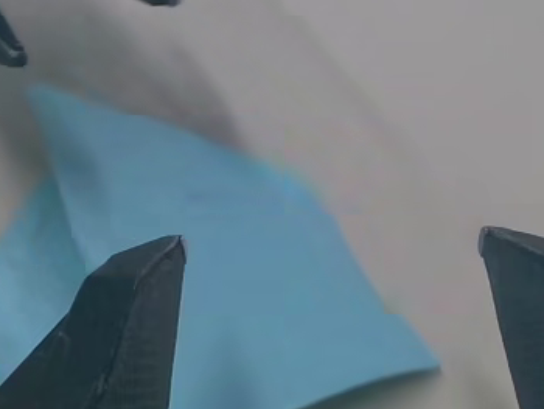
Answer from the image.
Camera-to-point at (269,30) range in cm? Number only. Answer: 27.9
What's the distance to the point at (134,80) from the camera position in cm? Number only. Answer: 25.3
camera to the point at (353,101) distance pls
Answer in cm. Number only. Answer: 24.9
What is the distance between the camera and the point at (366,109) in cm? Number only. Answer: 24.6
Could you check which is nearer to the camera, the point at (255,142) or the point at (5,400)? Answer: point at (5,400)
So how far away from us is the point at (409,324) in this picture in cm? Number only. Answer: 17.4
